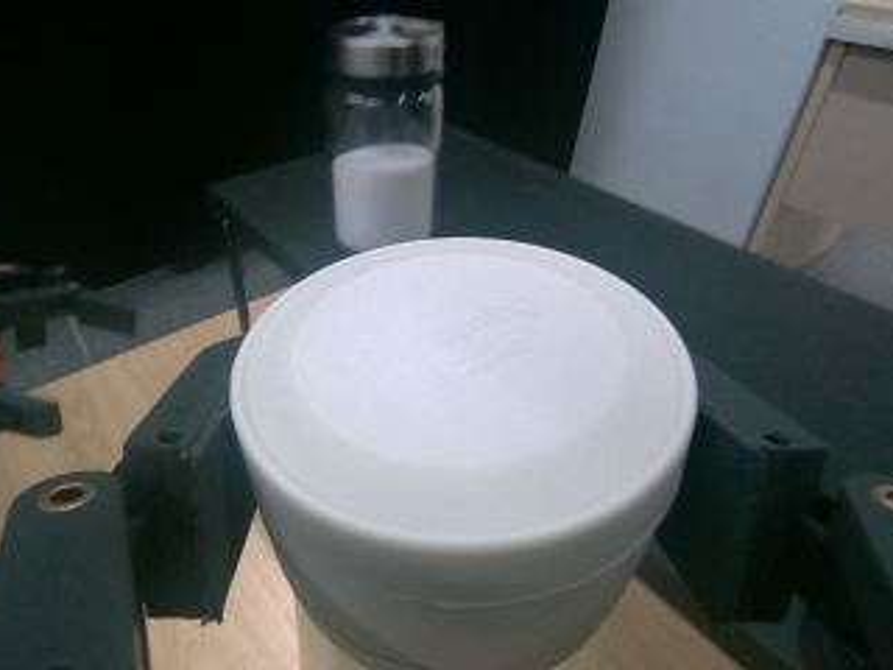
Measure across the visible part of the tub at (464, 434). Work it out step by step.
True size ≈ 5.2 cm
Edge pixels: (244, 453), (687, 453)
Size in the image = 687 - 244 = 443 px
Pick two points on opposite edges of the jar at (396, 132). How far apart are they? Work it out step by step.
True size ≈ 4.4 cm
Edge pixels: (330, 132), (439, 132)
Size in the image = 439 - 330 = 109 px
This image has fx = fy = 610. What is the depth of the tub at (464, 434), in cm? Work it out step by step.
Depth = focal length × true size / size in the image = 610 × 5.2 / 443 = 7.2 cm
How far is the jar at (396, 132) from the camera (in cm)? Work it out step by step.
Depth = focal length × true size / size in the image = 610 × 4.4 / 109 = 24.6 cm
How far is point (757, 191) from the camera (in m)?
1.523
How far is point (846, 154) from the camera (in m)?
1.366
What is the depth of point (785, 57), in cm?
135.8
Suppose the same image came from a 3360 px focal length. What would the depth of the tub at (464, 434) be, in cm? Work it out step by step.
Depth = focal length × true size / size in the image = 3360 × 5.2 / 443 = 39.4 cm
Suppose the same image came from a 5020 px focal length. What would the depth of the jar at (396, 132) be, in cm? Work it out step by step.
Depth = focal length × true size / size in the image = 5020 × 4.4 / 109 = 202.6 cm
